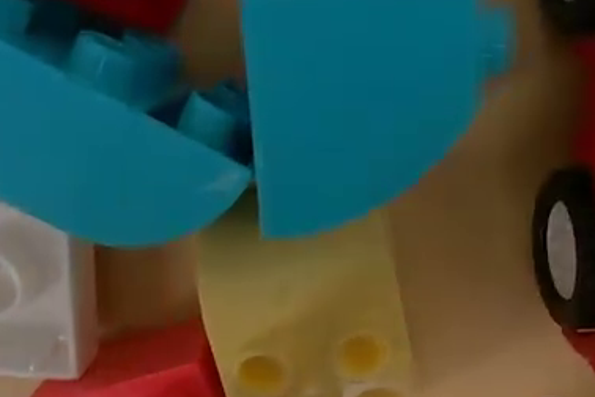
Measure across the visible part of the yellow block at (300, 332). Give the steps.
True size ≈ 3.1 cm
Endpoints: (213, 349), (402, 314)
Size in the image = sqrt((402 - 213)^2 + (349 - 314)^2) = 192 px
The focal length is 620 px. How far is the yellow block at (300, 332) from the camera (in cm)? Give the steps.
Depth = focal length * true size / size in the image = 620 * 3.1 / 192 = 10.0 cm
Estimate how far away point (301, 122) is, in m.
0.079
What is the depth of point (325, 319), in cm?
10.0
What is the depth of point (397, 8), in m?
0.076
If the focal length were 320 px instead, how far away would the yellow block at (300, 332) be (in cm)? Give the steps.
Depth = focal length * true size / size in the image = 320 * 3.1 / 192 = 5.2 cm
